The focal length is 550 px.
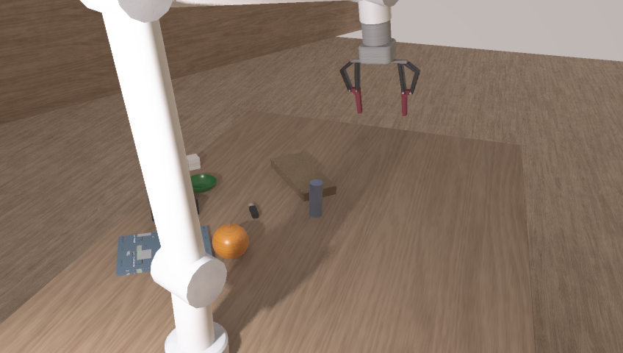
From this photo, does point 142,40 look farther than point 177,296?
No

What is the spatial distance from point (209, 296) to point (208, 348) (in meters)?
0.115

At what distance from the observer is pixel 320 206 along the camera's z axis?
1317mm

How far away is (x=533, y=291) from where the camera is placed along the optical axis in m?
2.094

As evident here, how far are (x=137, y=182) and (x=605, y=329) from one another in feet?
7.145

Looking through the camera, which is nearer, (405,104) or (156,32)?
(156,32)

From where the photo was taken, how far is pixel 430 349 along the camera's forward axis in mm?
950

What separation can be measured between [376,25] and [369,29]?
0.66 inches

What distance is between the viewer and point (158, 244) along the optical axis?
47.32 inches

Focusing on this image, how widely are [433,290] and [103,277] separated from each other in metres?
0.665

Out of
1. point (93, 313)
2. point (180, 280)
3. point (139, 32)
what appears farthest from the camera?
point (93, 313)

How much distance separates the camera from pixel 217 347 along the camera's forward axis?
901mm

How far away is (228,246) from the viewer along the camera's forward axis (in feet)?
3.718

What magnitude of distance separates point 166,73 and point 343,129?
118.1 cm

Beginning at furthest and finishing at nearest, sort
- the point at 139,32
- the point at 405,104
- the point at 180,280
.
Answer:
the point at 405,104 → the point at 180,280 → the point at 139,32

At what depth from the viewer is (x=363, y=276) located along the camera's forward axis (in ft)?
3.696

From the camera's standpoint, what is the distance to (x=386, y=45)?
1.065 meters

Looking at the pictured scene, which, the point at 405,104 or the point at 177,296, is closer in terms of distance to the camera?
the point at 177,296

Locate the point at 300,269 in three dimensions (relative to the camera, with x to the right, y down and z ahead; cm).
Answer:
(-2.2, 19.3, 114.5)

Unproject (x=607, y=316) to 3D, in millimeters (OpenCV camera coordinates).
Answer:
(1065, 503, 1976)

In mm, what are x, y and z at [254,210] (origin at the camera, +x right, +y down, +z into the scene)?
(-137, 82, 1326)

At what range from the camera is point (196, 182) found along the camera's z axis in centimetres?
146.0

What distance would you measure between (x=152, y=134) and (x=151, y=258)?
1.757 feet
